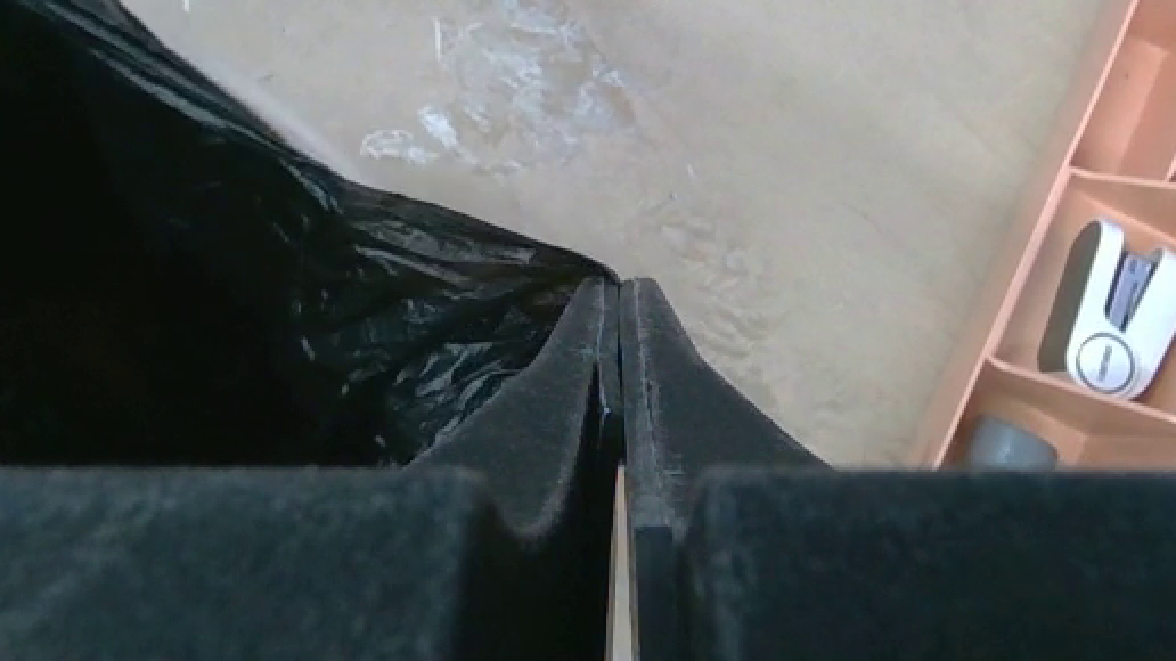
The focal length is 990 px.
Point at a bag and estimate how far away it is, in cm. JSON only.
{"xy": [3, 258], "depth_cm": 21.1}
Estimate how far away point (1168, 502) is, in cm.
3.4
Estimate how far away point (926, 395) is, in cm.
39.4
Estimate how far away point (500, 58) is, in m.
0.427
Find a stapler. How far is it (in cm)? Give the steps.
Position in the image: (1124, 297)
Edges: (1061, 288), (1170, 341)
Span in pixels = sqrt((1170 - 1061)^2 + (341 - 288)^2) = 121 px
True span: about 4.0 cm
Depth = focal length * true span / span in pixels = 990 * 4.0 / 121 = 32.7 cm
